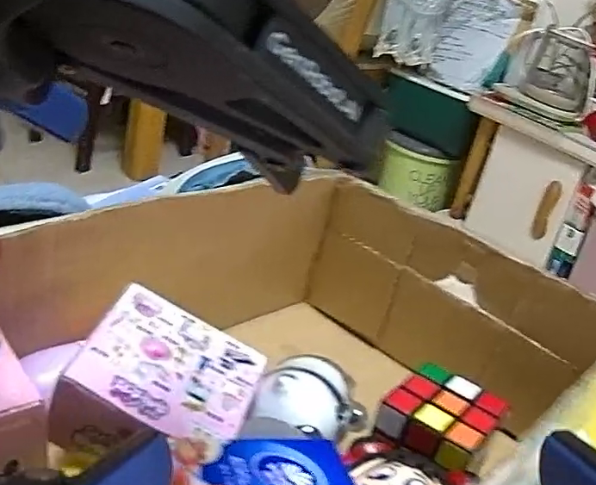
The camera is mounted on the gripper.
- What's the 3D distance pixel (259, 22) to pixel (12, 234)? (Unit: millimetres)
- approx 196 mm
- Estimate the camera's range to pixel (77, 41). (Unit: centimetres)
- Depth: 10.4 cm.
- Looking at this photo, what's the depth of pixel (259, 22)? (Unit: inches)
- Roughly 3.9 in from the viewpoint.
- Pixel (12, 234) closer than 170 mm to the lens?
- nope
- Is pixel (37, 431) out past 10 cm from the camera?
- yep
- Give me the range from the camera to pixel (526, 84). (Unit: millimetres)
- Around 1382 mm.
